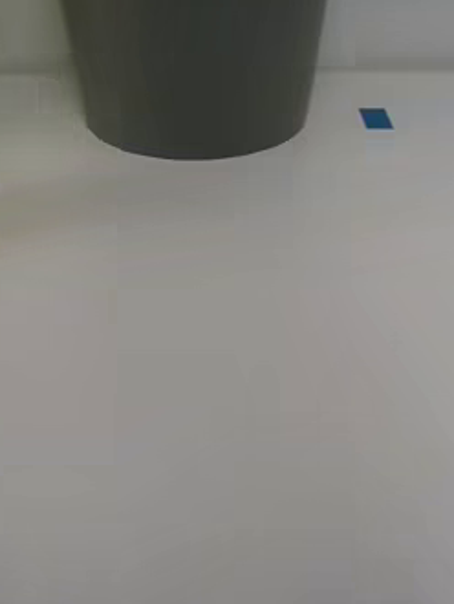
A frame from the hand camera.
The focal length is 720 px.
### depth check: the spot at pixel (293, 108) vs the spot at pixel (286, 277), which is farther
the spot at pixel (293, 108)

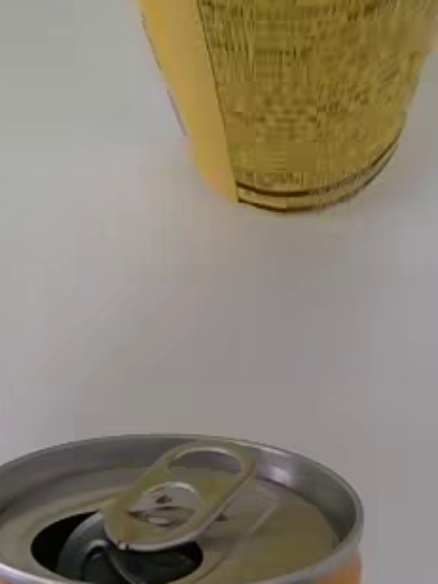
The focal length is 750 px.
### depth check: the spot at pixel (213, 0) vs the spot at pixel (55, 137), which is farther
the spot at pixel (55, 137)

